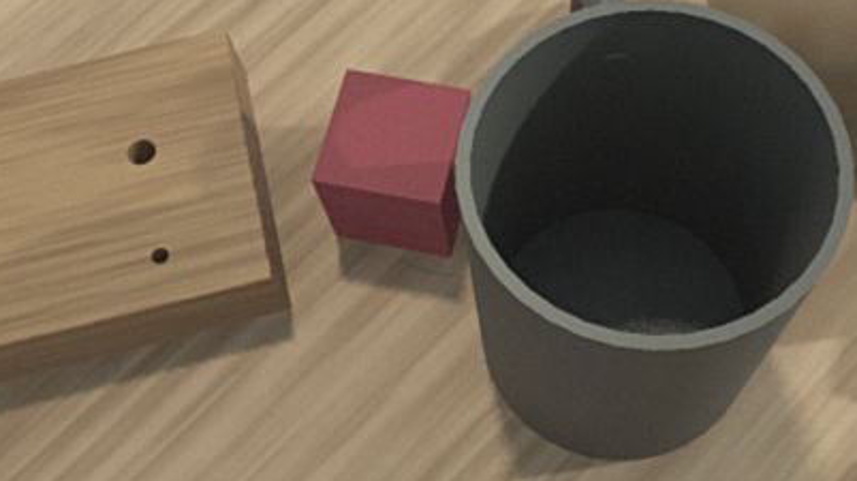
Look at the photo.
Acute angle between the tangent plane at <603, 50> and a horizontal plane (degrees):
90
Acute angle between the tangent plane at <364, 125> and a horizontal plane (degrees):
0
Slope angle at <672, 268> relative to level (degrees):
0
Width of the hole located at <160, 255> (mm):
6
